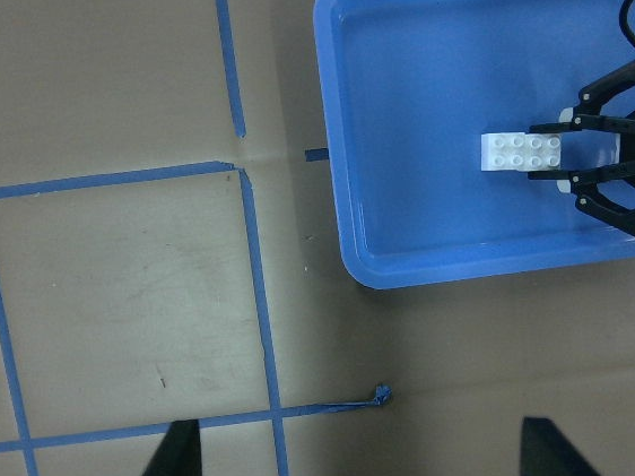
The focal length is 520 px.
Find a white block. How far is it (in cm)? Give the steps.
Position in the image: (521, 152)
Opposite edges: (481, 152), (559, 152)
Apparent span = 559 − 481 = 78 px
Actual span ≈ 6.7 cm
Depth = focal length × actual span / apparent span = 520 × 6.7 / 78 = 44.7 cm
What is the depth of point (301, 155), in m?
0.47
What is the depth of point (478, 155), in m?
0.47
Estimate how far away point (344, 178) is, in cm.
44.4
